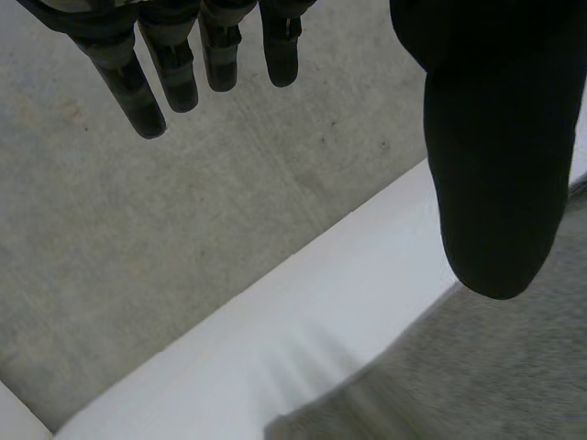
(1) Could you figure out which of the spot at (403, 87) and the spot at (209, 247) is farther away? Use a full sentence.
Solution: Measured from the camera, the farther of the spot at (403, 87) and the spot at (209, 247) is the spot at (403, 87).
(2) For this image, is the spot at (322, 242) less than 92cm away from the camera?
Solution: Yes.
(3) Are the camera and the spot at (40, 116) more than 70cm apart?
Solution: No.
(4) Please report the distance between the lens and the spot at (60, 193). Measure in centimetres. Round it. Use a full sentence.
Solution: The camera sees the spot at (60, 193) at a depth of 57cm.
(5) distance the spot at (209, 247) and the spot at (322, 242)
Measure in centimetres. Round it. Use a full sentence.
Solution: The spot at (322, 242) lies at a distance from the spot at (209, 247) of about 20cm.
